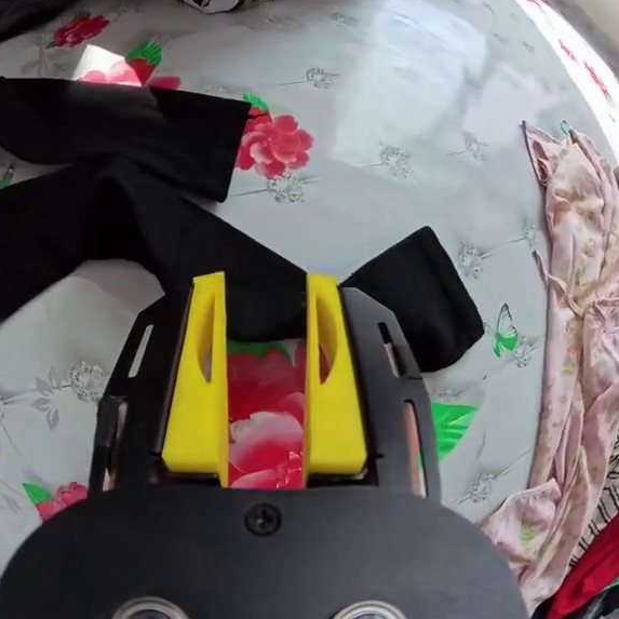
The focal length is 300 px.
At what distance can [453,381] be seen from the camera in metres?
0.259

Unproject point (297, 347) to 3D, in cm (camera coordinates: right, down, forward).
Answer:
(-0.9, 2.9, 22.9)

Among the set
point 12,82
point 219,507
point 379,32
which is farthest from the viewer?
point 379,32

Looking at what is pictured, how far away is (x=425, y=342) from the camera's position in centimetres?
24.1

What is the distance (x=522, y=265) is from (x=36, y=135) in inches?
20.53

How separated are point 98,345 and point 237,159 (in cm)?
19.1

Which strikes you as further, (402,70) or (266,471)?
(402,70)

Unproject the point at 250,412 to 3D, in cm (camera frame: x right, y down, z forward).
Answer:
(-4.2, 7.7, 21.7)

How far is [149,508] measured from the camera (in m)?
0.044

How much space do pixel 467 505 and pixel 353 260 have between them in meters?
0.271

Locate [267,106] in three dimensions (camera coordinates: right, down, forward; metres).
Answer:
(-0.033, -0.189, 0.242)

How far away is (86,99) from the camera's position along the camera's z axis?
0.632 feet

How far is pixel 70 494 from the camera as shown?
0.177 metres

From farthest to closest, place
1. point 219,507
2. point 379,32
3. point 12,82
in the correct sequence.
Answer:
1. point 379,32
2. point 12,82
3. point 219,507

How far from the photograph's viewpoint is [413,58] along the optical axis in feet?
0.963

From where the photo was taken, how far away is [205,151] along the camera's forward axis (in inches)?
8.74

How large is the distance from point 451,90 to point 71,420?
0.531 metres

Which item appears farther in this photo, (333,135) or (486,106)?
(486,106)

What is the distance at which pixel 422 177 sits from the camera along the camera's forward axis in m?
0.271

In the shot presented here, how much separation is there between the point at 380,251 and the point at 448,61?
320 millimetres

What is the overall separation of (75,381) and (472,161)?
1.445 feet

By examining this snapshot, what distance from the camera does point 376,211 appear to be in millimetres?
255
